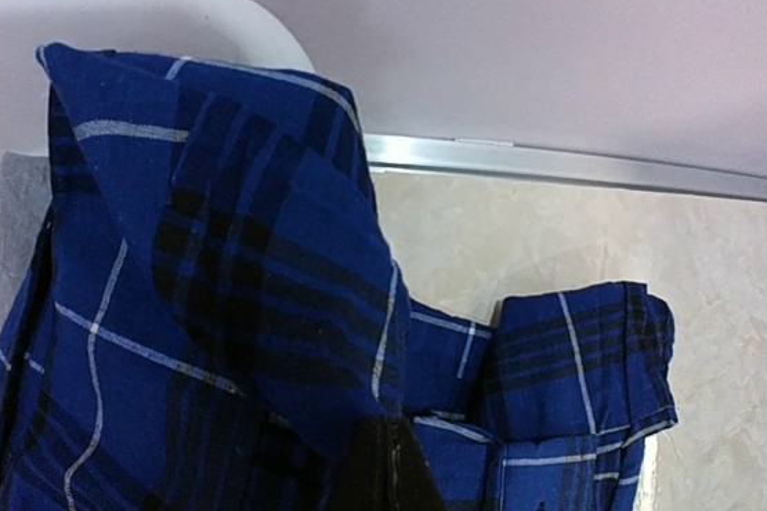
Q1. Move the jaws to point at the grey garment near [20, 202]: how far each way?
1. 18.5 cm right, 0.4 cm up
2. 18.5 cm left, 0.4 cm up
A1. 2

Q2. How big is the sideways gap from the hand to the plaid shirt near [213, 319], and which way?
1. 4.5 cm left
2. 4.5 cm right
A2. 1

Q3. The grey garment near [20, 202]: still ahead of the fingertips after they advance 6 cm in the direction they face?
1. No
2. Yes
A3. 2

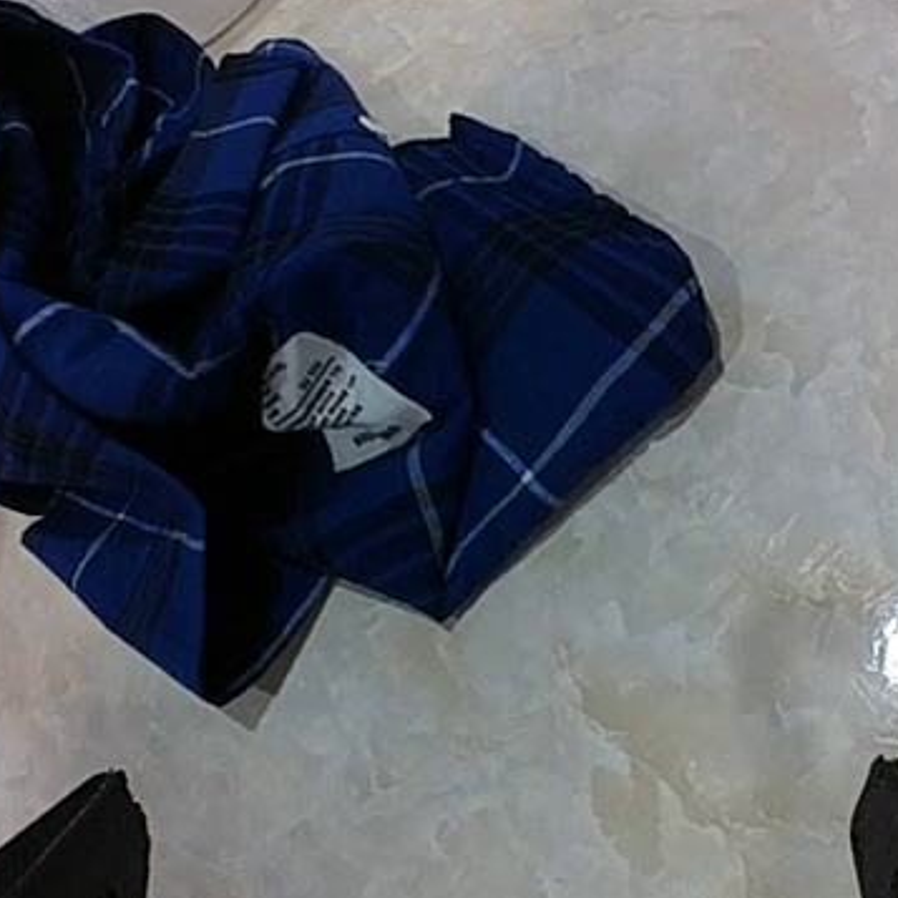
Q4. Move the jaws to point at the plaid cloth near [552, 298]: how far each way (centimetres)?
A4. 1.6 cm right, 1.1 cm up

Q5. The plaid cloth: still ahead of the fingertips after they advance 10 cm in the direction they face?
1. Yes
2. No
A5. 1

